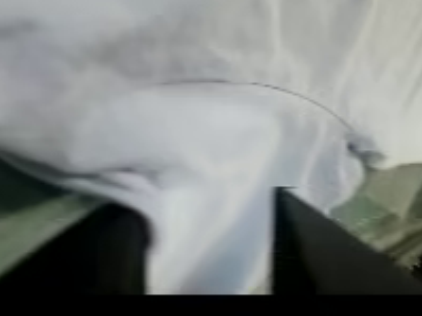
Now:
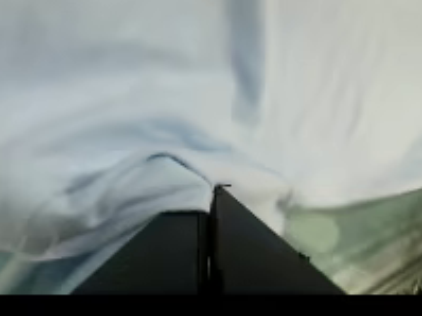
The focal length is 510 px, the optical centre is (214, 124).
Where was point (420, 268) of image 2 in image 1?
[416, 240]
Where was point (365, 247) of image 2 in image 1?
[388, 209]
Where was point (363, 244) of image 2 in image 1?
[388, 206]
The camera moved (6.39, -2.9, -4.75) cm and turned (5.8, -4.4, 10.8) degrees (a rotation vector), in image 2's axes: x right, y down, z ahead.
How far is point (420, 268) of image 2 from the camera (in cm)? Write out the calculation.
Same point in image 1: (416, 240)
Lens distortion: small
Corrected for the turn = (416, 240) rotated by (-5.8, 4.4, -10.8) degrees = (493, 254)
Disparity in x = 493 - 420 = 73 px
Pixels from centre = 493 - 214 = 279 px
Depth = (focal length × move right - pixels from centre × move ahead) / disparity = (510 × 6.39 - 279 × (-4.75)) / 73 = (3258.9 - (-1325.25)) / 73 = 4584.15 / 73 = 62.8 cm
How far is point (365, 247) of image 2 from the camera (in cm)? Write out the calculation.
Same point in image 1: (388, 209)
Lens distortion: small
Corrected for the turn = (388, 209) rotated by (-5.8, 4.4, -10.8) degrees = (455, 226)
Disparity in x = 455 - 365 = 90 px
Pixels from centre = 455 - 214 = 241 px
Depth = (focal length × move right - pixels from centre × move ahead) / disparity = (510 × 6.39 - 241 × (-4.75)) / 90 = (3258.9 - (-1144.75)) / 90 = 4403.65 / 90 = 48.9 cm
